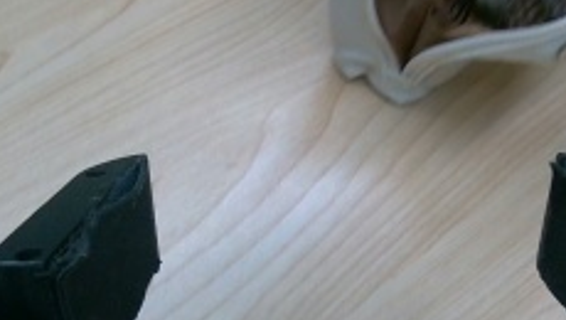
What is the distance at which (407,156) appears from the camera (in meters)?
0.214

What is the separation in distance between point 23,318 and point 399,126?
0.176 m

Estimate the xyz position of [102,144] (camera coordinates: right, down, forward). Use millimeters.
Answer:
(-70, -6, 214)

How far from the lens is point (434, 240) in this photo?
193mm

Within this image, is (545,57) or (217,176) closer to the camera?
(545,57)

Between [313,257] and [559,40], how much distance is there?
4.20 inches

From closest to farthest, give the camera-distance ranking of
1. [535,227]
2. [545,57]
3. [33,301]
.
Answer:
[33,301] < [545,57] < [535,227]

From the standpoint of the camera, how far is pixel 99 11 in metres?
0.256

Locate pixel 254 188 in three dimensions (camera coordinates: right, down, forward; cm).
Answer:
(-1.0, 1.1, 20.4)

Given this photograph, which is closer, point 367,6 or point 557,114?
point 367,6

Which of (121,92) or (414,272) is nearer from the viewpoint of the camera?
(414,272)

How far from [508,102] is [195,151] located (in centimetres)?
13.6

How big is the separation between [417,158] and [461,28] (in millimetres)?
53

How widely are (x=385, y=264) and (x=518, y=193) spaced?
0.210 ft

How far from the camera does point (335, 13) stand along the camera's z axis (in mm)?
218

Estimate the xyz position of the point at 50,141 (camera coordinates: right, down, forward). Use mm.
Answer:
(-90, -7, 214)

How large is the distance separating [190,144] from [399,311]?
0.338ft

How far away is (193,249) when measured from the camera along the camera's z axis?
0.622ft

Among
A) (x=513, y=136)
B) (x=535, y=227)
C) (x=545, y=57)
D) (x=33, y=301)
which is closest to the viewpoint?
(x=33, y=301)

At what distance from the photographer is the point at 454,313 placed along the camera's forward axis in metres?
0.178

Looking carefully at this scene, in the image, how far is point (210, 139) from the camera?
0.217 meters

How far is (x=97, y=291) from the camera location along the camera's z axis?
0.262 feet

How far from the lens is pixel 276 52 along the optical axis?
24.4cm
